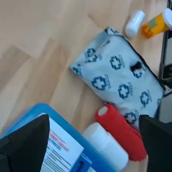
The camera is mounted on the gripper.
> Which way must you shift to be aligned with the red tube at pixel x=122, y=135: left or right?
right
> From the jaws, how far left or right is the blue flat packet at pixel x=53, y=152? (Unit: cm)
left 4.2 centimetres
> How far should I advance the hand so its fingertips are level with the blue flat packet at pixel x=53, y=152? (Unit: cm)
around 6.5 centimetres
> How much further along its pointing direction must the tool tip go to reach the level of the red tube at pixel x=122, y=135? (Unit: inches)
around 5.3 inches
